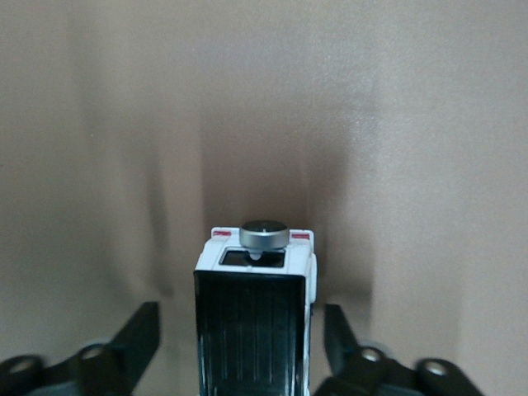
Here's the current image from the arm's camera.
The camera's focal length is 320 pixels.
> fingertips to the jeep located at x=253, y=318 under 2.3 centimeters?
no
